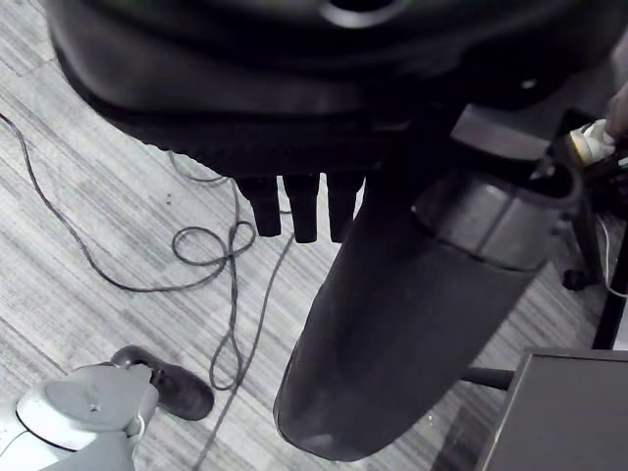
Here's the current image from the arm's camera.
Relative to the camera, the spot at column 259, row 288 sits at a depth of 64 cm.
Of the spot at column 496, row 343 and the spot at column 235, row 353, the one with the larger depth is the spot at column 496, row 343.
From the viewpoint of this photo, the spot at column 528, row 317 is 89 cm away.
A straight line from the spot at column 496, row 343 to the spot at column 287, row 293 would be 60 cm long.
